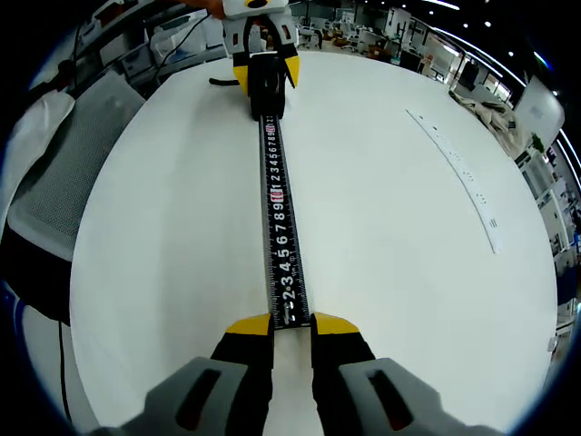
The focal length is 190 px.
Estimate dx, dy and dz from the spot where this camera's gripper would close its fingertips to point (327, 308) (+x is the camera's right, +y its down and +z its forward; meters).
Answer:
(0.020, 0.000, 0.004)

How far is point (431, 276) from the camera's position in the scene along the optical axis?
140 millimetres

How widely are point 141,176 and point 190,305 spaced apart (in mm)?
179

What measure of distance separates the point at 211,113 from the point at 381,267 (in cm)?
29.9

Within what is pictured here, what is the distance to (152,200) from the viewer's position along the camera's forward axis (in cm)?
16.7

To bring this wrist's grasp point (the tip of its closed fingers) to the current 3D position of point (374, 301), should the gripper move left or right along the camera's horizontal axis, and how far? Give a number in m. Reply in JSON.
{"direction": "right", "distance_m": 0.058}

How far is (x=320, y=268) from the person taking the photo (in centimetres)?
14.3

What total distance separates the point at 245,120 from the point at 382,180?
0.190 meters

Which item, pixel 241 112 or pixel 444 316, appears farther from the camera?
pixel 241 112

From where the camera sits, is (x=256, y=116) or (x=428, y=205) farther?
(x=256, y=116)

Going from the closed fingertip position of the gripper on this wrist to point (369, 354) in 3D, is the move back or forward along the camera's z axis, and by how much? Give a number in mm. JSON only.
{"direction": "back", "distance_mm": 63}

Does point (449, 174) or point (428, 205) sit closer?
point (428, 205)

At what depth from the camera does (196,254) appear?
0.472 feet

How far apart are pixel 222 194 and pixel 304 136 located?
0.117 m

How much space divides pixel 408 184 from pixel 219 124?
25.2 centimetres

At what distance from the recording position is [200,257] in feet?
0.469

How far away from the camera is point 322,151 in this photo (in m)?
0.200

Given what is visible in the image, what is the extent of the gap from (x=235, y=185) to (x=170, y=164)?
0.101m

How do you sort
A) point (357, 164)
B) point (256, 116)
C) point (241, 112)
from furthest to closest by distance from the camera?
point (241, 112) → point (256, 116) → point (357, 164)

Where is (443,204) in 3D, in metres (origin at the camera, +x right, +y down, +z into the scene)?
(0.177, -0.023, 0.177)

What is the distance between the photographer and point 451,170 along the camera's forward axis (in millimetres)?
208

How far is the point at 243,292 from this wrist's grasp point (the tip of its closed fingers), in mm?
44

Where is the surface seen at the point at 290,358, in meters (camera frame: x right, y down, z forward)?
(-0.003, 0.095, 0.112)

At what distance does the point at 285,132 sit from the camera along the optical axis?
21.4cm

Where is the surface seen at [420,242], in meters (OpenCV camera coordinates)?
(0.121, 0.018, 0.155)

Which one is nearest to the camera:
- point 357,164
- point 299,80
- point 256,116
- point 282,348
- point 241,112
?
point 282,348

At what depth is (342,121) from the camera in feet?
0.761
